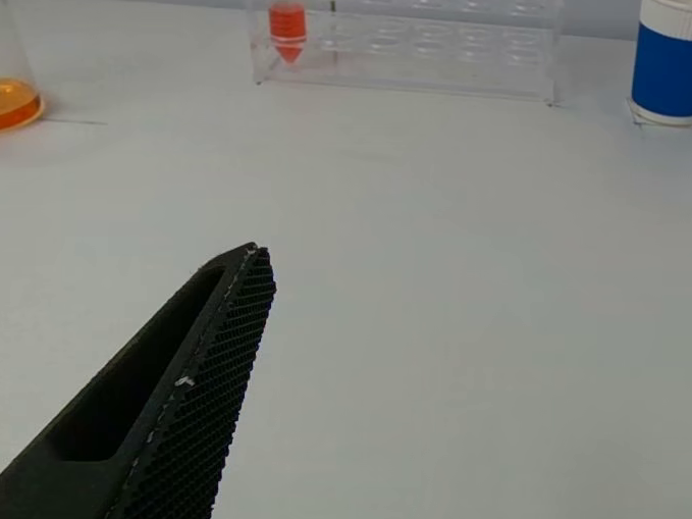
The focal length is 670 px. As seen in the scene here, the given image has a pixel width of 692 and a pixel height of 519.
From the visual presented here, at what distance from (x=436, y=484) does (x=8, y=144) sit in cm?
36.9

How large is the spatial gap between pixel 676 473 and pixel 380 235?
0.199 meters

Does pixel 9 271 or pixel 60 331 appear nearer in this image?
pixel 60 331

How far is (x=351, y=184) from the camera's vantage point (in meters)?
0.420

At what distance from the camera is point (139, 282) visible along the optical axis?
1.148ft

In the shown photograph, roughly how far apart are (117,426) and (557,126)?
1.453 ft

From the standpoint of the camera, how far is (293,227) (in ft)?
1.256

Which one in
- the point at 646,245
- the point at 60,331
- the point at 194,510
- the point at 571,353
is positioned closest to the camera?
the point at 194,510

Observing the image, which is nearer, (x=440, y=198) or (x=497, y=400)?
(x=497, y=400)

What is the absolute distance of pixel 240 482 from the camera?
251 millimetres

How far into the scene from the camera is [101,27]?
0.654 meters

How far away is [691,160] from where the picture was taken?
0.434m

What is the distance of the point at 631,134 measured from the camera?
1.531ft

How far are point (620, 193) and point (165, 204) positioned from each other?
0.901 feet

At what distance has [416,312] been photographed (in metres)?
0.320

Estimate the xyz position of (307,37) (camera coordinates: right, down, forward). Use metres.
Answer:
(-0.028, -0.179, 0.557)

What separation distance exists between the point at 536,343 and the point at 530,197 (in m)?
0.130

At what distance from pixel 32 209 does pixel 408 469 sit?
27.2 centimetres

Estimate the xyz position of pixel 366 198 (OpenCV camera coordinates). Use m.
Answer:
(0.014, -0.037, 0.406)

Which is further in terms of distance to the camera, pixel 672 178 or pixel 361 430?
pixel 672 178

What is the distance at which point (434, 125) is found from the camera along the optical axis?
48.0cm

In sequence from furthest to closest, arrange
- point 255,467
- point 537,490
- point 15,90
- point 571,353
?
point 15,90 → point 571,353 → point 255,467 → point 537,490

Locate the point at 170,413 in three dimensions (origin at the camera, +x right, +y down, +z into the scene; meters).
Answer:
(-0.022, 0.020, 0.089)
